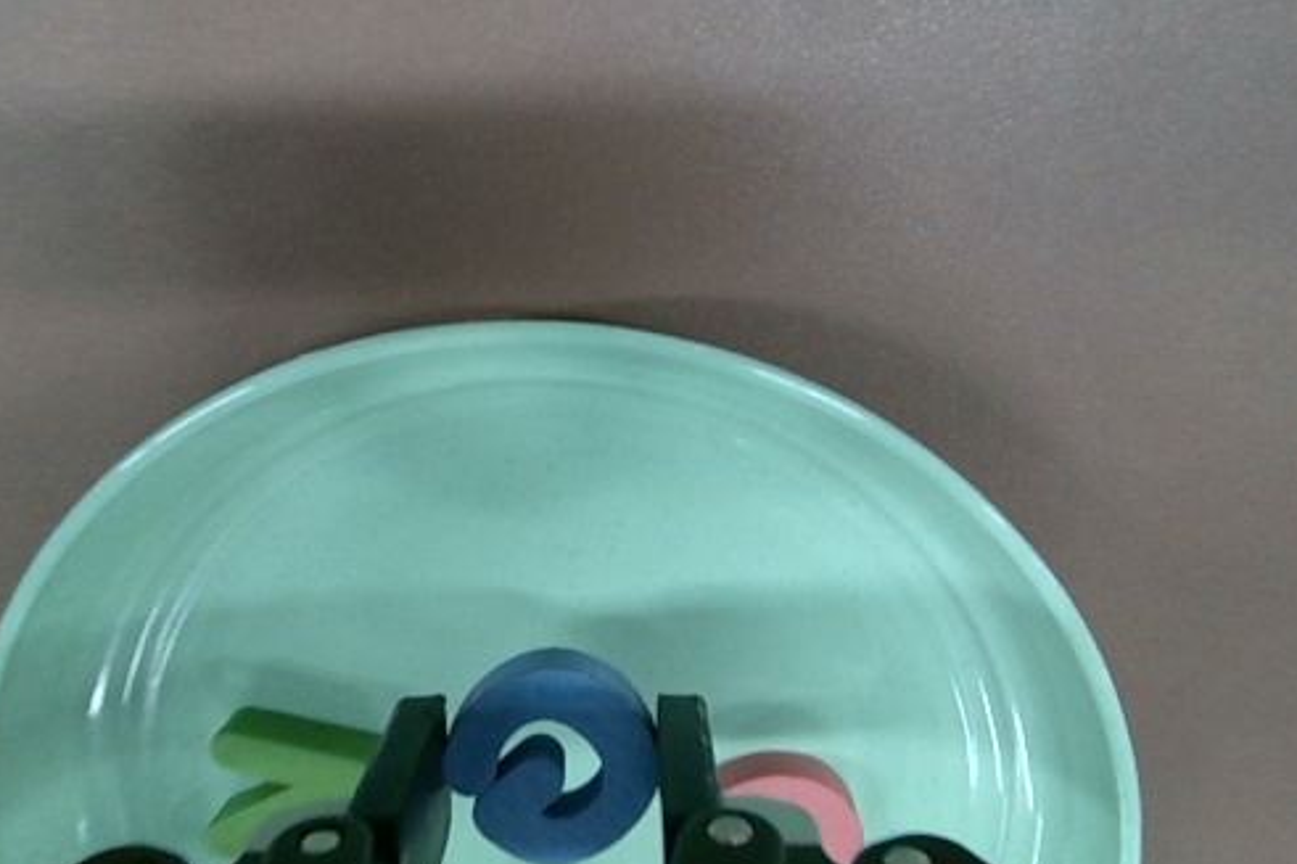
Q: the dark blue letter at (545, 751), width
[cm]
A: Close to 3 centimeters.
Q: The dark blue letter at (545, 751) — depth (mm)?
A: I'd say 150 millimeters.
